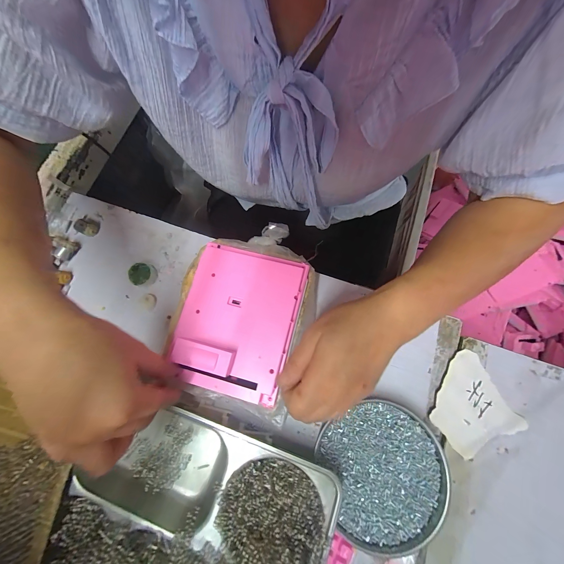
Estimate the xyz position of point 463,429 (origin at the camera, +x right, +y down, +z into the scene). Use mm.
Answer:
(203, 165, 269)

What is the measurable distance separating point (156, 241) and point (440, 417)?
1.411 ft

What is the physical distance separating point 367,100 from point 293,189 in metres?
0.12

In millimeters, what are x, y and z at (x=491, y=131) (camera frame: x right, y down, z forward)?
(173, -124, 198)

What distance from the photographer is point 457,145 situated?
0.22m

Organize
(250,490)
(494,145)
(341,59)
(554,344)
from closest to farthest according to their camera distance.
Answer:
1. (341,59)
2. (494,145)
3. (250,490)
4. (554,344)

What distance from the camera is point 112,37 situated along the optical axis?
0.17 metres

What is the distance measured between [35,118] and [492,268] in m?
0.43

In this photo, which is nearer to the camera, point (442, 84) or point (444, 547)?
point (442, 84)

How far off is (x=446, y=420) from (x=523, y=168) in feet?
0.85

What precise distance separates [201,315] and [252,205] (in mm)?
222

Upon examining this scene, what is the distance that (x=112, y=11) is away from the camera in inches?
6.19

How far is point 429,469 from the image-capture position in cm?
25.8

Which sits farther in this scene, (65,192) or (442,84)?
(65,192)

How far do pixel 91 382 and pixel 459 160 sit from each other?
0.35 meters

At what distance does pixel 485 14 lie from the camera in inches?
5.44

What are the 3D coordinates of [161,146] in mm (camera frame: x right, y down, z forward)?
(-378, -426, 758)

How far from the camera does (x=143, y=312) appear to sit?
327 millimetres

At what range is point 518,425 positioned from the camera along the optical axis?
268mm

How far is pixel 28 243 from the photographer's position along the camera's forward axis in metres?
0.18

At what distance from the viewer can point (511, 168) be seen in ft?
0.67

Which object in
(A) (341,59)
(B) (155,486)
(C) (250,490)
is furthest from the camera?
(B) (155,486)

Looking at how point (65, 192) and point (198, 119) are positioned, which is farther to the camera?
point (65, 192)
